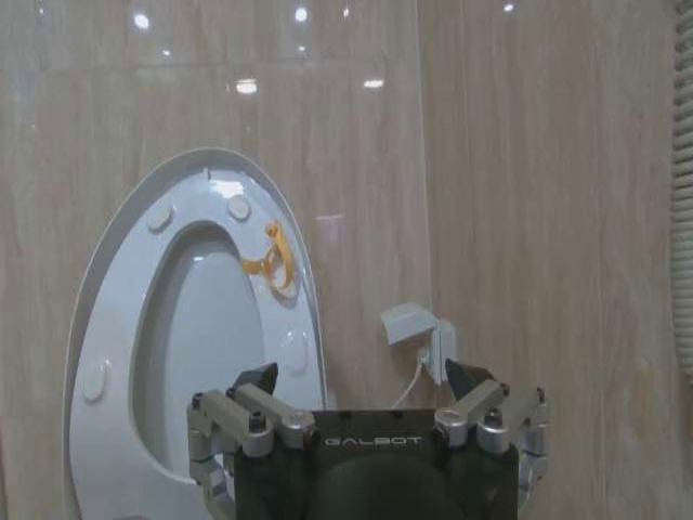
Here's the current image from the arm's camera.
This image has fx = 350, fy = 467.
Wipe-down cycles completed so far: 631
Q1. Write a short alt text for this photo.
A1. Robot gripper facing a toilet in a bathroom

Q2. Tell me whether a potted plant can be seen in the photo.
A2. No, there isn't one.

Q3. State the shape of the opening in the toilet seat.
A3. An elongated oval

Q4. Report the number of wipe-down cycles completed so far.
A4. 631 cycles

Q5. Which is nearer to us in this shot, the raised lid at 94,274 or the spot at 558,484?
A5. The spot at 558,484

